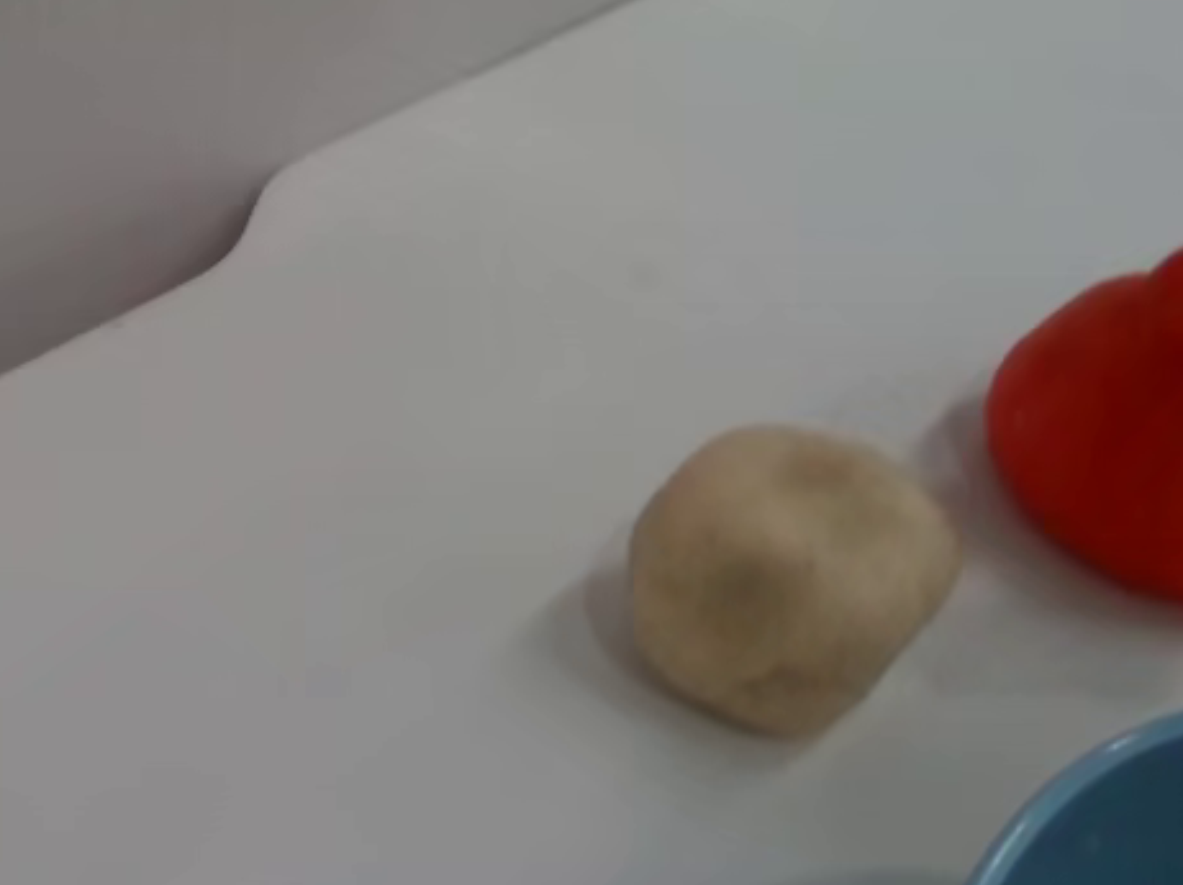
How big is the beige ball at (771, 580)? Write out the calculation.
True span ≈ 6.0 cm
Edge pixels: (678, 691), (878, 454)
Apparent span = √((878 - 678)² + (691 - 454)²) = 310 px
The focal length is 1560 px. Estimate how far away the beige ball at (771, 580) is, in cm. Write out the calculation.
Distance = focal length × true span / apparent span = 1560 × 6.0 / 310 = 30.2 cm
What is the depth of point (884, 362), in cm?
40.6
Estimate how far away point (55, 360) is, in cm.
37.1
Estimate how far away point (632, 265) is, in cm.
42.6
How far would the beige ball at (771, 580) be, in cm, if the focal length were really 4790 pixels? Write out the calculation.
Distance = focal length × true span / apparent span = 4790 × 6.0 / 310 = 92.7 cm
